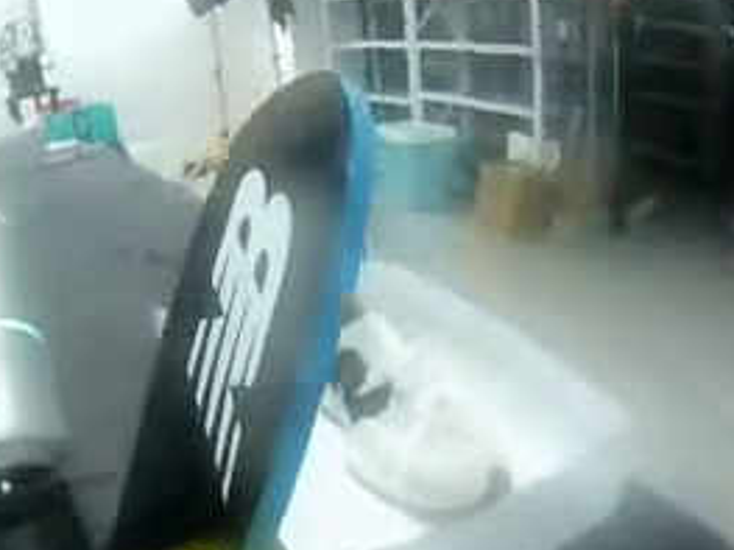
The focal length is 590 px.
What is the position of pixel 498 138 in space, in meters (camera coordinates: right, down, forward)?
(0.896, -0.908, 3.807)

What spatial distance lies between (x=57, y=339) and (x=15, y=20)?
992 millimetres

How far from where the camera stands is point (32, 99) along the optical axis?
1356mm

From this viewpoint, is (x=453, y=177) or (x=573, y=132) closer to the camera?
(x=573, y=132)

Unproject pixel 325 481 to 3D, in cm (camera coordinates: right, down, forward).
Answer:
(-3.2, 17.8, 48.8)

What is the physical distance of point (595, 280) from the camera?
9.068 feet

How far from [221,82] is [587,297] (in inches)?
127.92

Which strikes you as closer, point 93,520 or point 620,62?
point 93,520

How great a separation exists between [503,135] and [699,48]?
206.9 centimetres

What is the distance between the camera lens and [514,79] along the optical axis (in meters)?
3.62

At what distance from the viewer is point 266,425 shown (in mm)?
104

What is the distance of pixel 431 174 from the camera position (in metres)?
3.62

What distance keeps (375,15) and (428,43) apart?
95.0 centimetres

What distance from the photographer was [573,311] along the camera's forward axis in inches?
97.51

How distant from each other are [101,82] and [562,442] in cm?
431.8

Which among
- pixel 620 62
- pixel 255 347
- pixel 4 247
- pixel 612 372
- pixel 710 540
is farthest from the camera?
pixel 620 62

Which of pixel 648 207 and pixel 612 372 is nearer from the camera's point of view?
pixel 612 372

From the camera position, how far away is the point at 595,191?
3.37m

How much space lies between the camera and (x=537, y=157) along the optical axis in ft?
10.35

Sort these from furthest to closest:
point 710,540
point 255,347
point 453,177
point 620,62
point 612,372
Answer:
point 453,177
point 620,62
point 612,372
point 710,540
point 255,347

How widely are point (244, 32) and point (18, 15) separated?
3.46 m

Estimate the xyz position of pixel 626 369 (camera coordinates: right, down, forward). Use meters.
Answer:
(0.995, 0.322, 2.058)

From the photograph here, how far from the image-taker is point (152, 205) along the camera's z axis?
137.1cm
